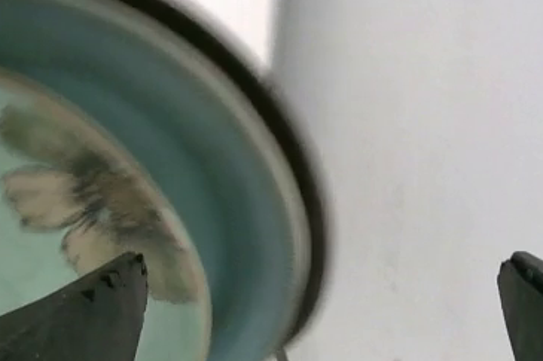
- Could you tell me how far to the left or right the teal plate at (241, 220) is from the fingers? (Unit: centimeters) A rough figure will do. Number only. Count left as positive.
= 3
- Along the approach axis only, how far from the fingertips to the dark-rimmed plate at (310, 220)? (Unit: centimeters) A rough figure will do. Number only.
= 7
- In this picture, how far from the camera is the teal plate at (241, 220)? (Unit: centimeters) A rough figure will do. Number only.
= 23
